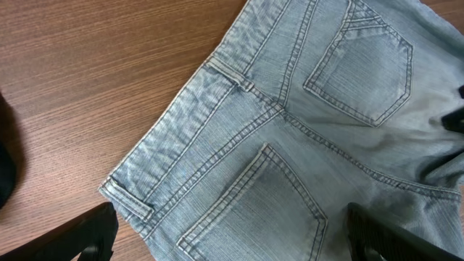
If the goal is to move the gripper away from the back pocket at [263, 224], is the correct sideways direction left or right?

left

camera frame: the location of the cloth at [299, 131] relative to the back pocket at [263, 224], as left/right, up/down, forward/back distances? (Unit: inches)

1.6 in to the right, 3.8 in up, 0.6 in forward

